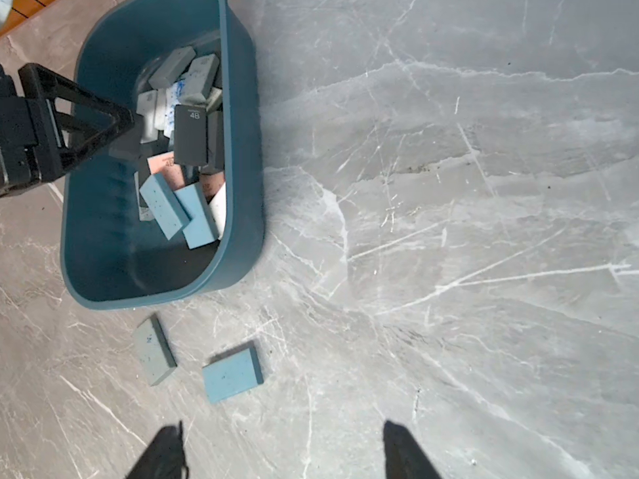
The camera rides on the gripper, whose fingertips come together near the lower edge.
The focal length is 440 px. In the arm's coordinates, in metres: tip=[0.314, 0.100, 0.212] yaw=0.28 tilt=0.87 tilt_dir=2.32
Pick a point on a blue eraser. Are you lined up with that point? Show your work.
Blue eraser: at (233, 376)
Spot straight below the gripper: (442, 379)
Offset right in the picture: about -0.143 m
Offset up in the picture: about -0.003 m
Picture right, in the arm's axes = (cos(yaw), sin(yaw)) = (cos(0.28), sin(0.28)) = (0.961, 0.276)
Picture up, in the arm's axes = (-sin(yaw), cos(yaw)) = (-0.276, 0.961)
Move = offset right * picture right + offset up * picture up = -0.143 * (0.961, 0.276) + (-0.003) * (-0.276, 0.961) = (-0.137, -0.042) m
New position = tip + move = (0.314, 0.100) + (-0.137, -0.042) = (0.177, 0.058) m
Length of the move = sqrt((-0.137)^2 + (-0.042)^2) = 0.143 m
Lined up (within 0.02 m)? 0.143 >= 0.02, so no
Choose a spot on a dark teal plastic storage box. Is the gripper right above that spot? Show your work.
Dark teal plastic storage box: at (123, 269)
Spot straight below the gripper: (442, 379)
Offset right in the picture: about -0.257 m
Offset up in the picture: about 0.075 m
Picture right, in the arm's axes = (cos(yaw), sin(yaw)) = (cos(0.28), sin(0.28)) = (0.961, 0.276)
Picture up, in the arm's axes = (-sin(yaw), cos(yaw)) = (-0.276, 0.961)
Move = offset right * picture right + offset up * picture up = -0.257 * (0.961, 0.276) + 0.075 * (-0.276, 0.961) = (-0.268, 0.001) m
New position = tip + move = (0.314, 0.100) + (-0.268, 0.001) = (0.046, 0.101) m
Length of the move = sqrt((-0.268)^2 + 0.001^2) = 0.268 m
Lined up (within 0.02 m)? 0.268 >= 0.02, so no
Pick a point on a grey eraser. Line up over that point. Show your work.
Grey eraser: at (154, 354)
Spot straight below the gripper: (442, 379)
Offset right in the picture: about -0.221 m
Offset up in the picture: about 0.010 m
Picture right, in the arm's axes = (cos(yaw), sin(yaw)) = (cos(0.28), sin(0.28)) = (0.961, 0.276)
Picture up, in the arm's axes = (-sin(yaw), cos(yaw)) = (-0.276, 0.961)
Move = offset right * picture right + offset up * picture up = -0.221 * (0.961, 0.276) + 0.010 * (-0.276, 0.961) = (-0.215, -0.051) m
New position = tip + move = (0.314, 0.100) + (-0.215, -0.051) = (0.099, 0.049) m
Length of the move = sqrt((-0.215)^2 + (-0.051)^2) = 0.221 m
Lined up before the move (within 0.02 m)? 0.221 >= 0.02, so no
